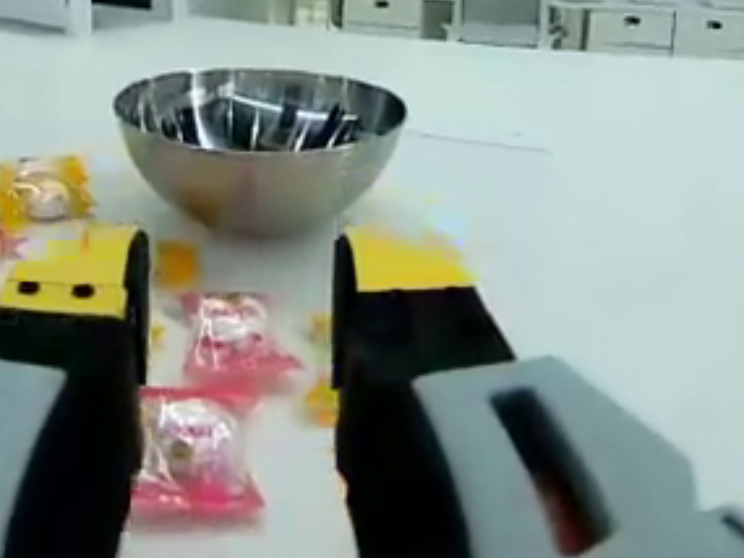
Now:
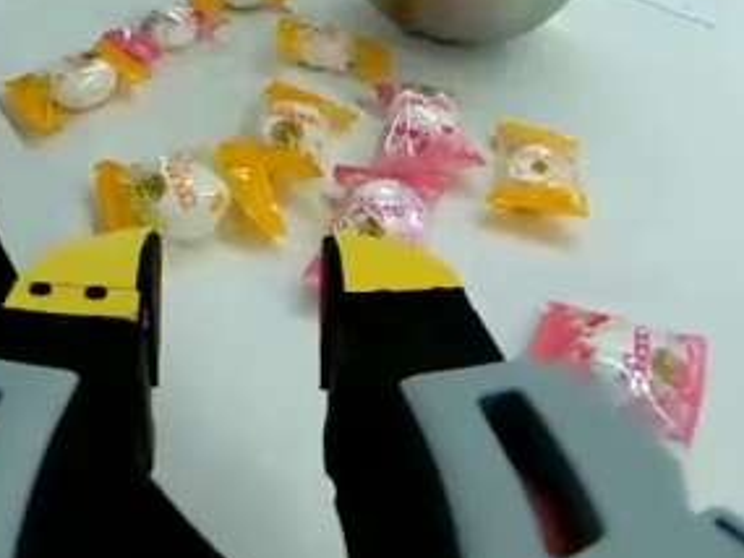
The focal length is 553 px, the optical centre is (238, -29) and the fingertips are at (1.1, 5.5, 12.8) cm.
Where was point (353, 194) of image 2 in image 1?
[159, 417]
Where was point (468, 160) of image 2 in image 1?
[282, 363]
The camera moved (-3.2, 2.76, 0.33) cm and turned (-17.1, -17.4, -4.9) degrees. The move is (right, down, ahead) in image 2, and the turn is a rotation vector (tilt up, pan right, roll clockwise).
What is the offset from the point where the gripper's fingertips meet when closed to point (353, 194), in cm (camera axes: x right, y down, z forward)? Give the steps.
Same point in image 1: (159, 417)
Lens distortion: too large to triangulate
Depth by eye ≈ 20.1 cm
Right of the camera ≈ 4.5 cm
Down from the camera ≈ 8.8 cm
Offset = (right, down, depth) − fingertips = (4.5, 8.8, 20.1) − (1.1, 5.5, 12.8) = (3.4, 3.3, 7.3) cm
Would closing now pinch that exact spot? no
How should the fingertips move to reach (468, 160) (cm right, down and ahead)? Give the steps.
Same point in image 1: (282, 363)
Lens distortion: too large to triangulate
Depth by eye ≈ 22.5 cm
Right of the camera ≈ 10.5 cm
Down from the camera ≈ 8.6 cm
Offset = (right, down, depth) − fingertips = (10.5, 8.6, 22.5) − (1.1, 5.5, 12.8) = (9.4, 3.1, 9.7) cm
Would closing now pinch that exact spot? no
